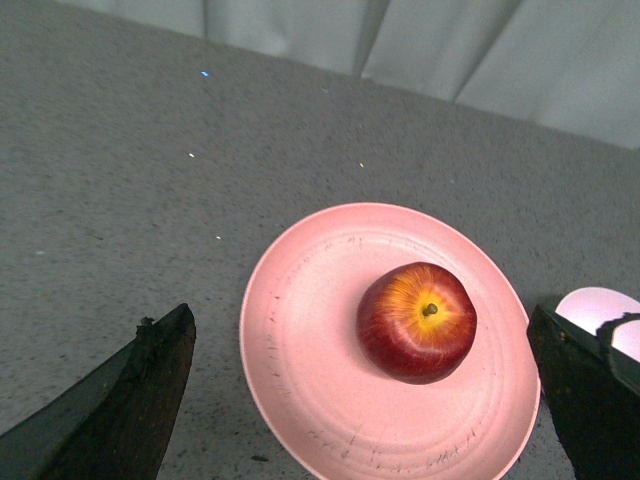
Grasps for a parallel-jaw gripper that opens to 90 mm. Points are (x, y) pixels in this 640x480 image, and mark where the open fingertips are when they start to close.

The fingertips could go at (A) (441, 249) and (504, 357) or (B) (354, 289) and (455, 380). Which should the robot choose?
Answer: B

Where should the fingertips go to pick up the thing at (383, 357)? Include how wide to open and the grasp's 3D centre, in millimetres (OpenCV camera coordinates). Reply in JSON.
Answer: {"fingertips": [[366, 277], [456, 381]], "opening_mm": 90, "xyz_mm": [61, 55, 271]}

